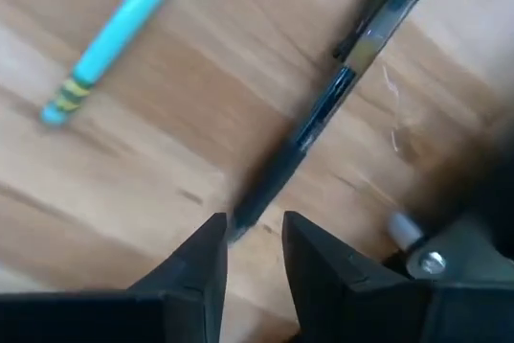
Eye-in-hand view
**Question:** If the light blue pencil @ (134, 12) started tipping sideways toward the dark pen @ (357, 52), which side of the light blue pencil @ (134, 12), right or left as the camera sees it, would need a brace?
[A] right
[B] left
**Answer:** A

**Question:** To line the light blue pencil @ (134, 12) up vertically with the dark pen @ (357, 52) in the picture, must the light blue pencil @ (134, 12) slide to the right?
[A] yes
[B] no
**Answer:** A

